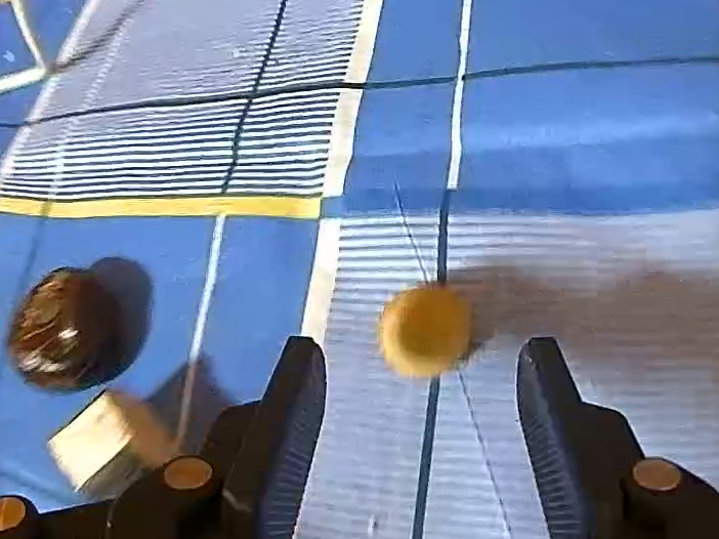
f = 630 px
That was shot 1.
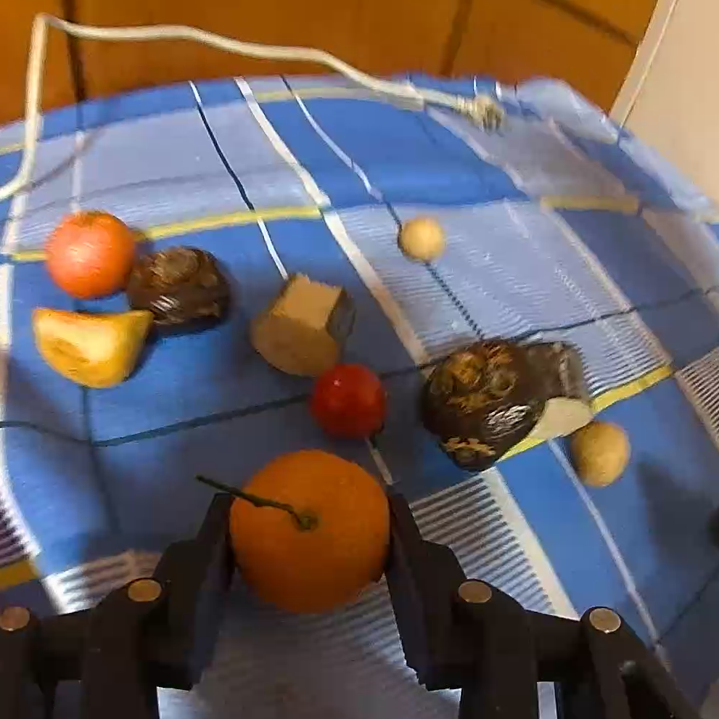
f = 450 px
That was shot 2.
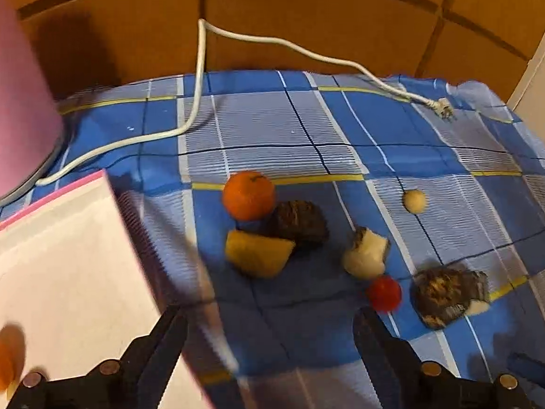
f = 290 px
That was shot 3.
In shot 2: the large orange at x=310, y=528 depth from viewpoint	97 mm
